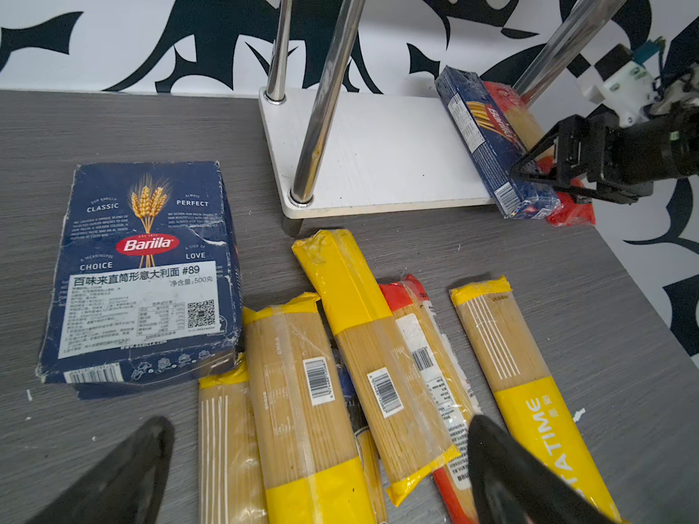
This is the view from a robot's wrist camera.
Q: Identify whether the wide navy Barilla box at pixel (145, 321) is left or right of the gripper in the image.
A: left
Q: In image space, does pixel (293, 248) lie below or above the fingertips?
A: above
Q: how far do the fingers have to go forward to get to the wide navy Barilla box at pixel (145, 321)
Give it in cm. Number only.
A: 14.2
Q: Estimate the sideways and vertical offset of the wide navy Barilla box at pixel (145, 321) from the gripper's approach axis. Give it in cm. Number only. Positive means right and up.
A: -13.6, -6.4
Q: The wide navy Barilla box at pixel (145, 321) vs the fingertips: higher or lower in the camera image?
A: higher
